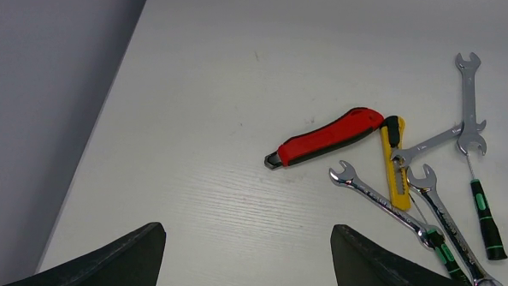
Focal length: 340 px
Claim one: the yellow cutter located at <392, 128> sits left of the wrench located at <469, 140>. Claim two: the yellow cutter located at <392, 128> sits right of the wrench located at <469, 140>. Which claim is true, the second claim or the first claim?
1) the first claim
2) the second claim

1

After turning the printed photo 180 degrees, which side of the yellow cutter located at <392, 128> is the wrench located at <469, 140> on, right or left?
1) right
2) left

2

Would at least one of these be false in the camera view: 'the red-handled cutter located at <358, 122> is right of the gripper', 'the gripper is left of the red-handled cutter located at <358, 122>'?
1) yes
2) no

2

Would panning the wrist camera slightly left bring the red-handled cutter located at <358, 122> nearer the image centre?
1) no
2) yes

1

